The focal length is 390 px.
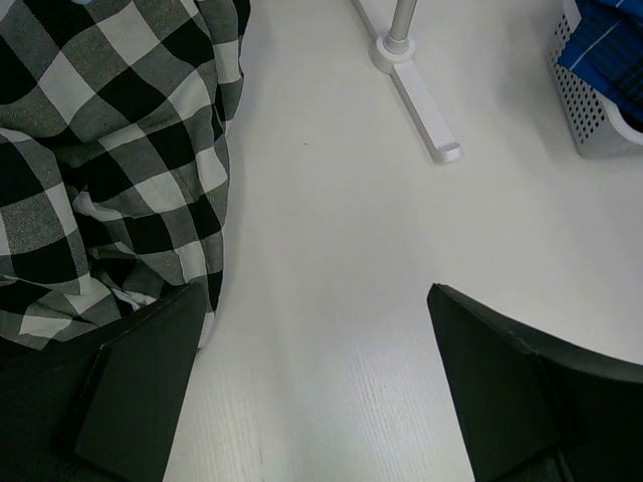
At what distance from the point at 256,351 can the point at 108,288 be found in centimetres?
16.6

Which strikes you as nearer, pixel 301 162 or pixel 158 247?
pixel 158 247

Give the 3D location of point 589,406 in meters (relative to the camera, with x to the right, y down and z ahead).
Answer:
(0.043, 0.026, 0.063)

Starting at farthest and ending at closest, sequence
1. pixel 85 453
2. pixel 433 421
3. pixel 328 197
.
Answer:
pixel 328 197 → pixel 433 421 → pixel 85 453

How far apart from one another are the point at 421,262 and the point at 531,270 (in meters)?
0.140

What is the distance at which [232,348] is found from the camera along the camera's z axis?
0.435 meters

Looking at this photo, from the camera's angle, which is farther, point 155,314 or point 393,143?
point 393,143

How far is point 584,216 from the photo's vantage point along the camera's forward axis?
510 mm

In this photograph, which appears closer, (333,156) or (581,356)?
(581,356)

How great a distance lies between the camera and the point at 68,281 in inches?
11.58

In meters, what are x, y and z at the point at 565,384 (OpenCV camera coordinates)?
(0.043, 0.025, 0.069)

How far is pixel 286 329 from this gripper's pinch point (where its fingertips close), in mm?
308

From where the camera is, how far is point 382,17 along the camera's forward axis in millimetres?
564

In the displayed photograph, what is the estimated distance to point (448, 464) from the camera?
412mm

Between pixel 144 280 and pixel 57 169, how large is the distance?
0.480 feet

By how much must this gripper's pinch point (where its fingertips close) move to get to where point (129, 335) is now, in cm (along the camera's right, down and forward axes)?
(-4.5, 0.3, -5.6)

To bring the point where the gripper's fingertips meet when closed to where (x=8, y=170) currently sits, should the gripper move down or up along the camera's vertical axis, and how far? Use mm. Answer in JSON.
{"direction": "up", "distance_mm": 66}

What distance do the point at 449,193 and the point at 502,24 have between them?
1.025 feet

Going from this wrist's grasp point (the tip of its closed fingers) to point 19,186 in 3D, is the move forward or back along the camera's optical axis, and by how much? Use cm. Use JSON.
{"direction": "forward", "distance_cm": 10.0}

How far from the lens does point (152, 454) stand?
104 millimetres

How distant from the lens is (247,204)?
48.7 centimetres

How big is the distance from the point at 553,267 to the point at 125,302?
0.496m

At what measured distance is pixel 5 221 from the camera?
240 millimetres

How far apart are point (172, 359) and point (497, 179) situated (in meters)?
0.503

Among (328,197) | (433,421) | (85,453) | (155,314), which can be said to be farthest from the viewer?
(328,197)

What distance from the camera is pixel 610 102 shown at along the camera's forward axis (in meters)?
0.439

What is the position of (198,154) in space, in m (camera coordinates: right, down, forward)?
(-0.124, -0.090, 0.389)
